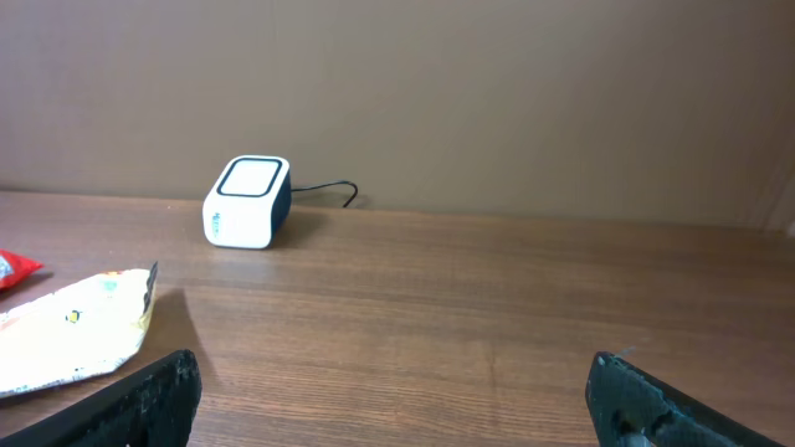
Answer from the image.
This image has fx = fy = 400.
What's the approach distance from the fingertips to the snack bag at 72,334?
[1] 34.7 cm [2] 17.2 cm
[2]

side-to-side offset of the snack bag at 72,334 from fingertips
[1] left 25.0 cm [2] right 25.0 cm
[1]

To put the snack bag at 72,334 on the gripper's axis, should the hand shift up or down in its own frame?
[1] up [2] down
[2]

